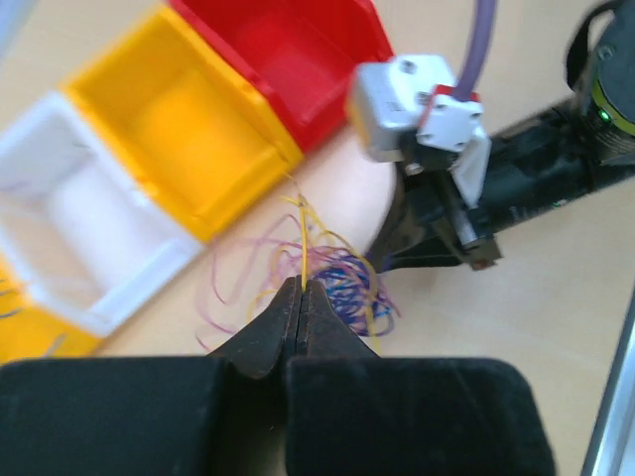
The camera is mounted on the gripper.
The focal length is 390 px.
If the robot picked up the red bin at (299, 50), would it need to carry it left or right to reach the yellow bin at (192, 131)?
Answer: left
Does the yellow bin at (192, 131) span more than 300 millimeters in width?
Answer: no
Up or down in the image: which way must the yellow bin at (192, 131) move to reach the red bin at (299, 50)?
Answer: up
